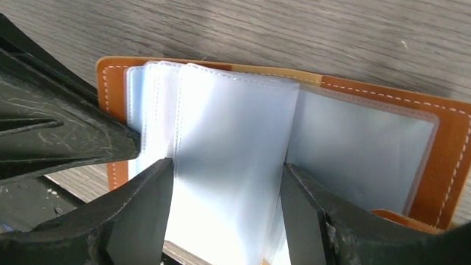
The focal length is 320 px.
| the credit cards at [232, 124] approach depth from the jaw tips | 5 millimetres |
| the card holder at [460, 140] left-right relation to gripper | Right |
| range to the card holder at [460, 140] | 105 millimetres |
